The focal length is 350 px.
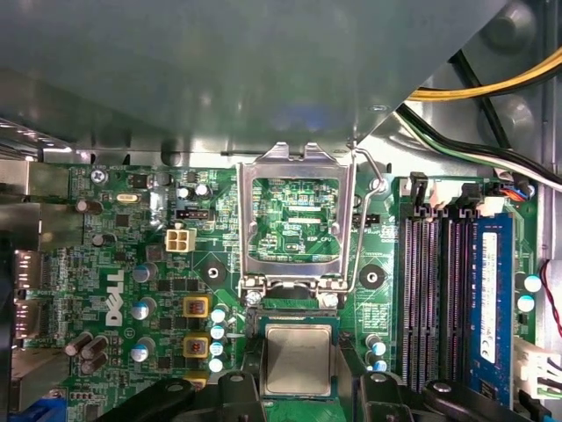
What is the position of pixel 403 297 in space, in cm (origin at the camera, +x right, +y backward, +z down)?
(5.8, -16.4, 3.9)

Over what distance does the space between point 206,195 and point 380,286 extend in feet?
0.30

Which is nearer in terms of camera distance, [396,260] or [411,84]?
[411,84]

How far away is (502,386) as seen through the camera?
0.446 feet

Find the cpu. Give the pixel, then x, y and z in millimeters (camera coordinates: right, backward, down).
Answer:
(299, 359), at (8, -157, 65)

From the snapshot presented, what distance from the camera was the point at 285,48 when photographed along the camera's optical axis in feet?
0.22

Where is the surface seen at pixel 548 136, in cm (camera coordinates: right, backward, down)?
(13.7, -17.6, -4.0)

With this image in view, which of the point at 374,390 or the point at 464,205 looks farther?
the point at 464,205

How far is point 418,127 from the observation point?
157 mm

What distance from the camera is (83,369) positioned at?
0.15 metres

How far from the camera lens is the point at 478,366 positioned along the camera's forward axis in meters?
0.15

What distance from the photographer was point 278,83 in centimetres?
8.4

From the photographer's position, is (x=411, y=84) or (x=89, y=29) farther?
(x=411, y=84)

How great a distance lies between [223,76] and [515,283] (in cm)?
16.1

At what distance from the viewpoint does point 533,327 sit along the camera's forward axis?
0.17 m

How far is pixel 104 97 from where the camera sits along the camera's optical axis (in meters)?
0.10

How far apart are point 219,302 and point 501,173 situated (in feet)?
0.49

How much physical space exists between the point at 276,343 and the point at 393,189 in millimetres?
91
